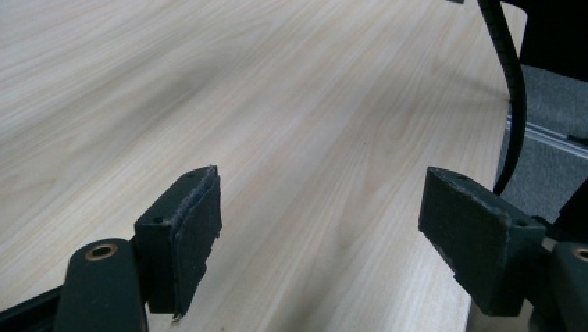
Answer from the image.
Distance (point (267, 85), point (294, 238)) (millimetres): 136
estimated depth of point (439, 115) (millimetres): 237
point (294, 238) distance to camera (millimetres): 169
camera range to point (406, 310) (millimetres): 149
deeper object, point (331, 228) vs point (210, 178): point (331, 228)
point (442, 222) compared to point (267, 85), nearer: point (442, 222)
